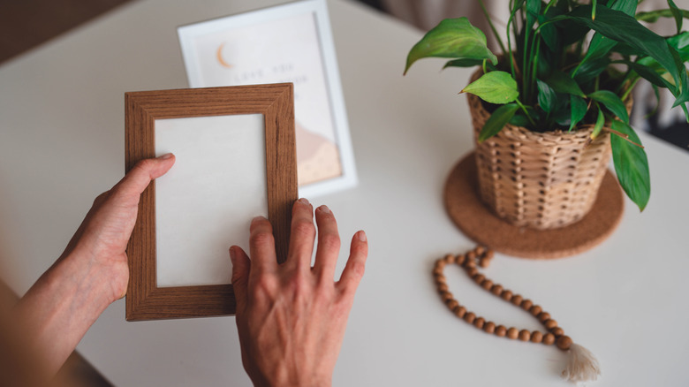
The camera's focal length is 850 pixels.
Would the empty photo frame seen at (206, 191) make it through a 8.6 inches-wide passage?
yes
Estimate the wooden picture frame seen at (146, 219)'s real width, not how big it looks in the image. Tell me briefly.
5.9 inches
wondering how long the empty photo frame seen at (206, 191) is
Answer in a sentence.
That's around 8.3 inches.
